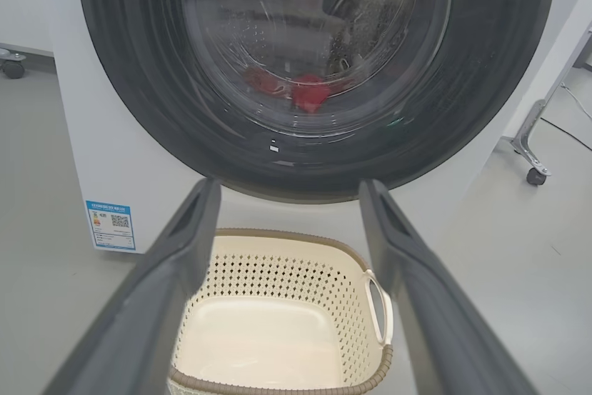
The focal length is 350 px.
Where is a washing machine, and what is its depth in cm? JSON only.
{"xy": [297, 21], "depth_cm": 43.5}
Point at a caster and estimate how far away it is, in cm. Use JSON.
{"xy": [535, 178], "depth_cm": 110.3}
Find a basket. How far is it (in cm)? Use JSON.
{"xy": [281, 335], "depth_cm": 54.8}
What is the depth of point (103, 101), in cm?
42.7
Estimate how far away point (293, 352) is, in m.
0.529
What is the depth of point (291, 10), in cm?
42.5
